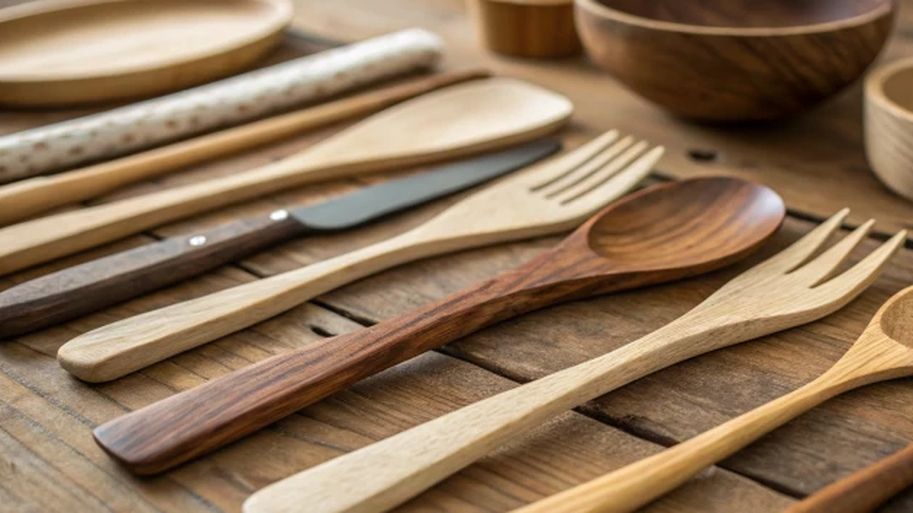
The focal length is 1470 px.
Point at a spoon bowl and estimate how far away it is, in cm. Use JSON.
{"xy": [687, 223], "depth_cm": 46.9}
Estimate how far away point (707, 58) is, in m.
0.514
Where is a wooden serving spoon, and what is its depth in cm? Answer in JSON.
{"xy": [541, 281], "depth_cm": 42.9}
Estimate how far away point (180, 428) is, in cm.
36.3
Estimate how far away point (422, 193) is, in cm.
50.0
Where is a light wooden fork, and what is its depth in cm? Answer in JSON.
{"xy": [561, 390], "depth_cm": 37.3}
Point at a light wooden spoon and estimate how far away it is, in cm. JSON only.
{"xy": [629, 487], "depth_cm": 34.5}
